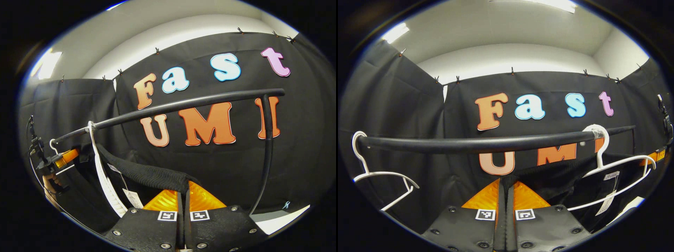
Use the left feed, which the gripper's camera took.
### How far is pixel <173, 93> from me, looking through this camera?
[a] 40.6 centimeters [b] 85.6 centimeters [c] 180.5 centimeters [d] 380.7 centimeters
[b]

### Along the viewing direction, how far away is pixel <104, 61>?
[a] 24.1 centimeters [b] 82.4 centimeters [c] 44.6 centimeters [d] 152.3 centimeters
[d]

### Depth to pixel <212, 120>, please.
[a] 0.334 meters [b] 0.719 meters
[b]

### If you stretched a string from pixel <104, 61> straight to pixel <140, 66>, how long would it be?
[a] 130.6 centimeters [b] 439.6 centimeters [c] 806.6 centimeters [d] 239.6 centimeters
[a]

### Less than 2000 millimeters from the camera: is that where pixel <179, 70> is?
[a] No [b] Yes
[b]

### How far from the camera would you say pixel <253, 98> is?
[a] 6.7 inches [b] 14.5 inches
[a]

